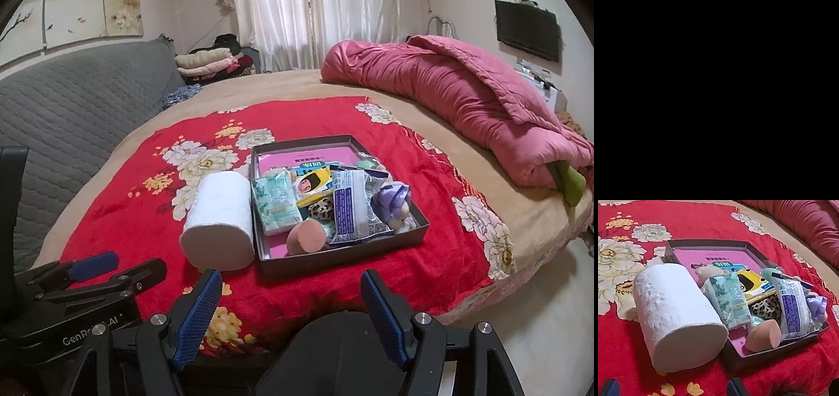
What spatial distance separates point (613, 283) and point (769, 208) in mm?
935

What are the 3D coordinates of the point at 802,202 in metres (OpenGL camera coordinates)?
(0.399, 0.438, -0.786)

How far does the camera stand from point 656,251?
43.1 cm

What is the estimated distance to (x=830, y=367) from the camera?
1.050 ft

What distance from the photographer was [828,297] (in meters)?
0.480

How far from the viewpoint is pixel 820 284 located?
54.5 centimetres

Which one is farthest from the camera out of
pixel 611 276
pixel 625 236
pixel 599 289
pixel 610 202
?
pixel 610 202

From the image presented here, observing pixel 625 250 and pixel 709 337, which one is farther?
pixel 625 250

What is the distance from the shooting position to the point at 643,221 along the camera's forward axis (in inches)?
22.05

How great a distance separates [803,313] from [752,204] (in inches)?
36.92

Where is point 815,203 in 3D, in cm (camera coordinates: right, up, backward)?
(44.6, 42.1, -74.6)

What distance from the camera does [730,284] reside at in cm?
28.2

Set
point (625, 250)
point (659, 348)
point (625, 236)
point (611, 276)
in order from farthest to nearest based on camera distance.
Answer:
point (625, 236), point (625, 250), point (611, 276), point (659, 348)

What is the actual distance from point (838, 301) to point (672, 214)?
578 mm

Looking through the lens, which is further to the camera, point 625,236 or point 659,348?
point 625,236

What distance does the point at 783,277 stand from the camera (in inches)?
12.19

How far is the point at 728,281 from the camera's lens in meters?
0.282

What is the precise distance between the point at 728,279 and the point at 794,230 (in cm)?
75.6

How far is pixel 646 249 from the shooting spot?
436 millimetres

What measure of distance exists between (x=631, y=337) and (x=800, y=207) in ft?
2.861

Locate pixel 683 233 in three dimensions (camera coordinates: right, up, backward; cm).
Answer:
(-9.5, 19.0, -55.7)

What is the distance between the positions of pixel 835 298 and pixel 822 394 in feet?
0.908

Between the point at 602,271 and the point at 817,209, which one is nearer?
the point at 602,271
